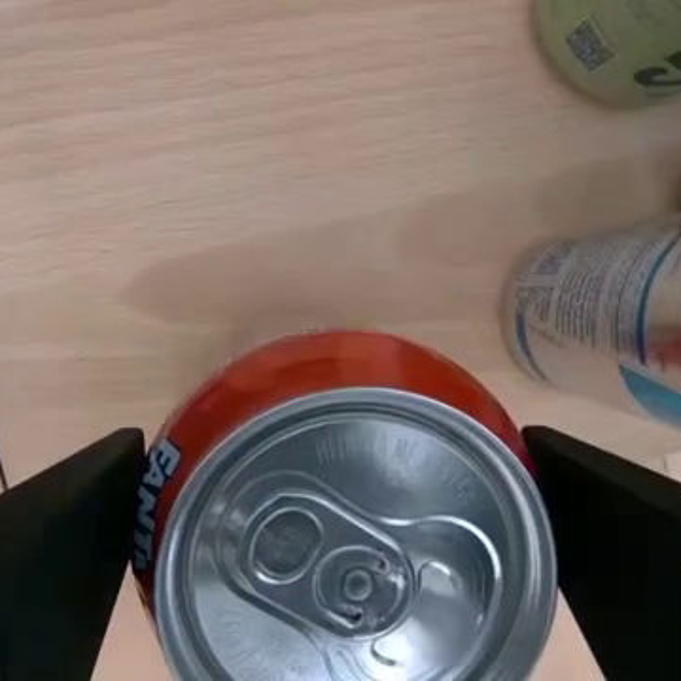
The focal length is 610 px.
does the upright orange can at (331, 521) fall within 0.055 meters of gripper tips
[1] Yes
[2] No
1
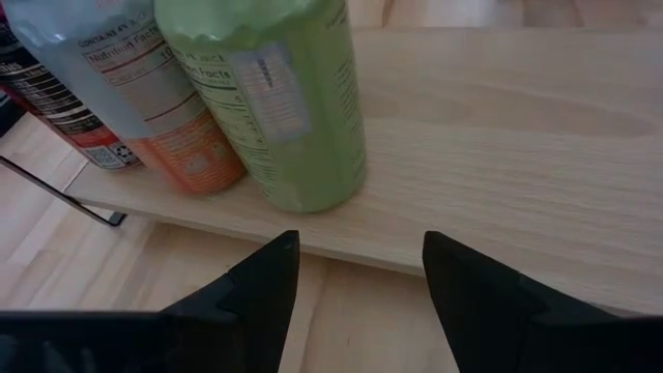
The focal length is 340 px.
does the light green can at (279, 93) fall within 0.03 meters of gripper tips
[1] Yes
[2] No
2
